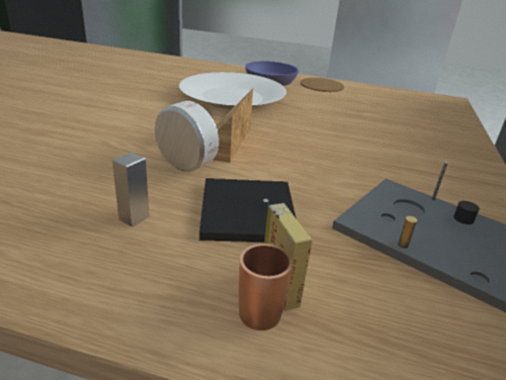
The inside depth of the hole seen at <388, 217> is 0.4 cm.
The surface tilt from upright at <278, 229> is 1 degree.
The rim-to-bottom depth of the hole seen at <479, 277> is 0.4 cm.
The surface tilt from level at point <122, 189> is 90 degrees.
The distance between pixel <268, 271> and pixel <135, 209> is 16.2 cm.
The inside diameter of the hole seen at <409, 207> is 3.6 cm.
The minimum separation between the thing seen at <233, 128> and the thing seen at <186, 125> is 0.9 cm.
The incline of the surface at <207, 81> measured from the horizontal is 24 degrees.
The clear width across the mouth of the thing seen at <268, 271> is 3.5 cm.
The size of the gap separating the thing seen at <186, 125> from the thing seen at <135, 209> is 9.4 cm.
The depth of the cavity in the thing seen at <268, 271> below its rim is 5.4 cm.
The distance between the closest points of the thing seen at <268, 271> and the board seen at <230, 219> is 7.6 cm.
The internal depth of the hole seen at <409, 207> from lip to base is 0.4 cm.
